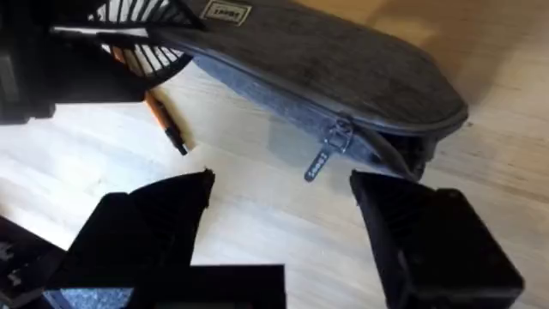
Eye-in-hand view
> I'm wondering how far the surface at (407, 19) is from the surface at (316, 164). No need to be exact. Don't use digits.
Thirteen centimetres.
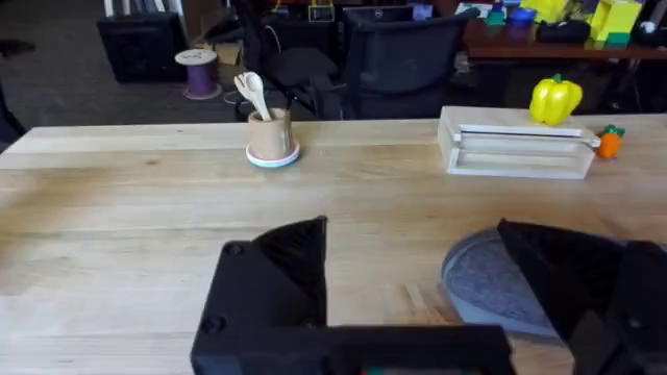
> I'm wondering how far the surface at (421, 150) is from the surface at (149, 321). No need to be exact. Don't use digits.
Forty centimetres.
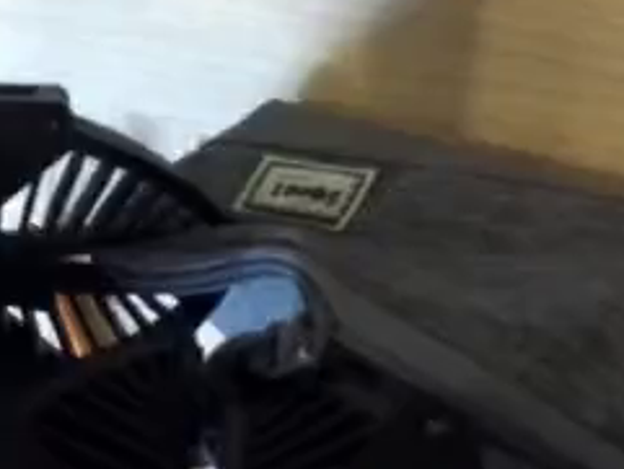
> I'm wondering how far the surface at (11, 11) is from the surface at (405, 34). No need to be exact. Don't use digits.
Eighteen centimetres.
